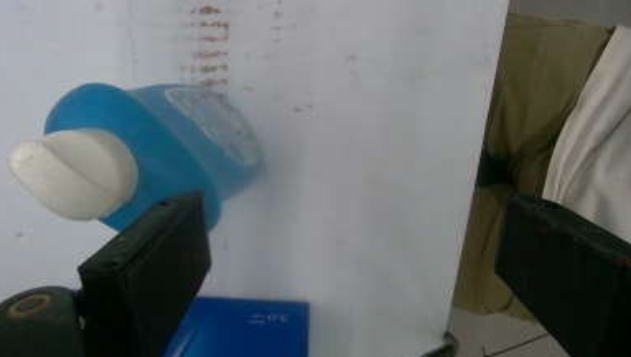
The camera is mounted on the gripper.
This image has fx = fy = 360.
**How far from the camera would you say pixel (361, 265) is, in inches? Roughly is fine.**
About 13 in from the camera.

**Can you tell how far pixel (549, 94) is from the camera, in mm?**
Roughly 405 mm from the viewpoint.

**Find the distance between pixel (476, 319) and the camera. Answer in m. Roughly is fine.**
The camera is 1.12 m from pixel (476, 319).

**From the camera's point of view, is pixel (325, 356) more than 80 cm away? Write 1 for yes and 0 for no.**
0

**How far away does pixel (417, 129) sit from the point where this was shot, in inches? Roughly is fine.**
That's 12 in.

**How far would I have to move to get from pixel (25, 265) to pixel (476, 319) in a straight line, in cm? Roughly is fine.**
About 117 cm.

